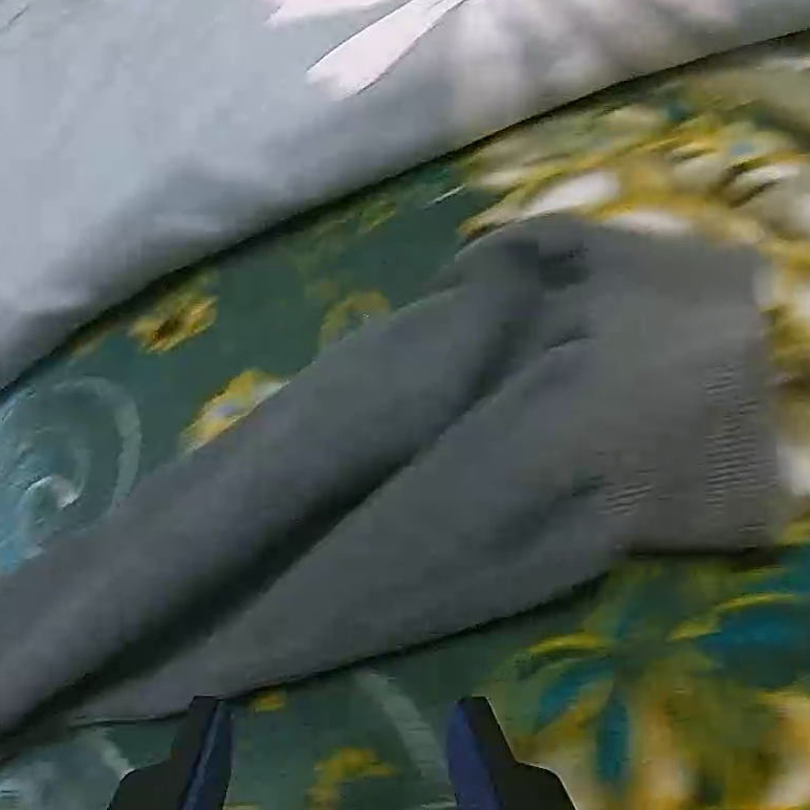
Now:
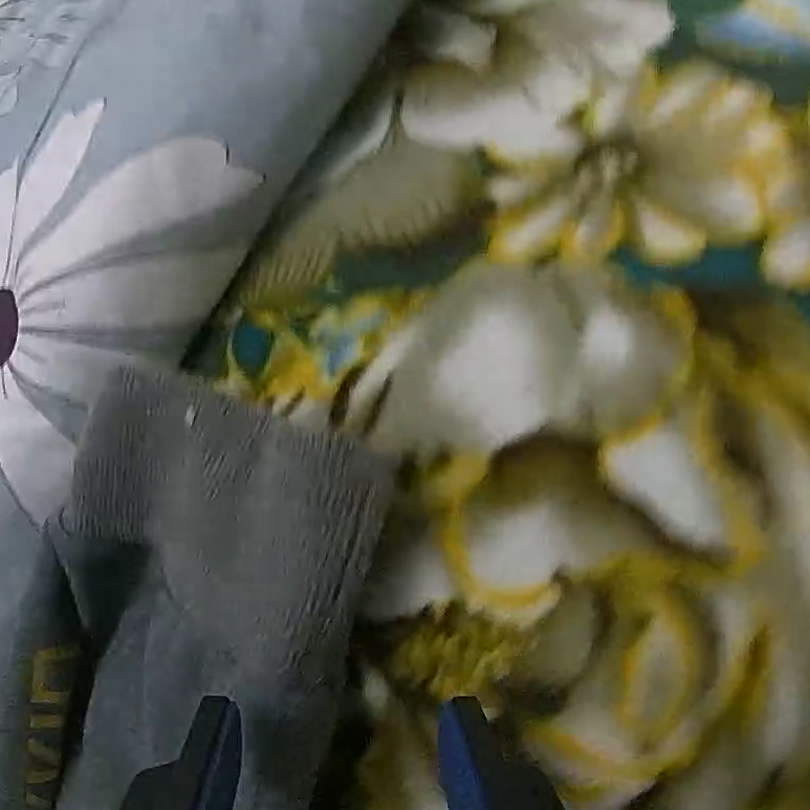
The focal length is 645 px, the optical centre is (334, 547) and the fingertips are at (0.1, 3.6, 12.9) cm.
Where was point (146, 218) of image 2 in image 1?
out of view
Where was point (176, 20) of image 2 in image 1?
out of view
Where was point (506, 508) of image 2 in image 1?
out of view
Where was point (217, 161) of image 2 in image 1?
out of view
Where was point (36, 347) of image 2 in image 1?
[522, 3]
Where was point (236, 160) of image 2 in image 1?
[726, 5]
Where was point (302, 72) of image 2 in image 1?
out of view
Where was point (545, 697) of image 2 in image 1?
out of view
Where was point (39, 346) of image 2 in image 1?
[526, 3]
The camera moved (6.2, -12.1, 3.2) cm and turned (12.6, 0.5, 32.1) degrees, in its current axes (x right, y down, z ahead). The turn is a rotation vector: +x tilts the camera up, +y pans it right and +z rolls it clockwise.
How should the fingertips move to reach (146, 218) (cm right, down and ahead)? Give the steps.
In image 1: out of view, so can't triangulate
Depth by eye ≈ 18.7 cm
Right of the camera ≈ -6.2 cm
Down from the camera ≈ -10.9 cm
Offset = (right, down, depth) − fingertips = (-6.2, -10.9, 18.7) − (0.1, 3.6, 12.9) = (-6.3, -14.5, 5.8) cm
Between the fingers? no
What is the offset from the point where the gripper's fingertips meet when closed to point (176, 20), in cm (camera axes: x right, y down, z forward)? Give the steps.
In image 1: out of view, so can't triangulate
Depth by eye ≈ 17.7 cm
Right of the camera ≈ -6.0 cm
Down from the camera ≈ -19.9 cm
Offset = (right, down, depth) − fingertips = (-6.0, -19.9, 17.7) − (0.1, 3.6, 12.9) = (-6.1, -23.5, 4.8) cm
Between the fingers? no
